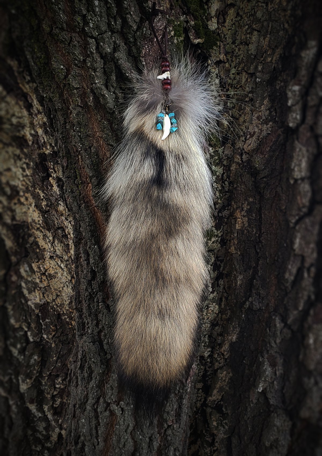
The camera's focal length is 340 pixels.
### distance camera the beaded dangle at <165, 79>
approx. 12.9 in

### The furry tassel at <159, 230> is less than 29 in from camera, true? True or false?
true

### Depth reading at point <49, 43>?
approx. 12.1 in

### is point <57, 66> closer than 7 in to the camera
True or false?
false

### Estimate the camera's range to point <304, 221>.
approx. 11.1 in

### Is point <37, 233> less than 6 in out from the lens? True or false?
false

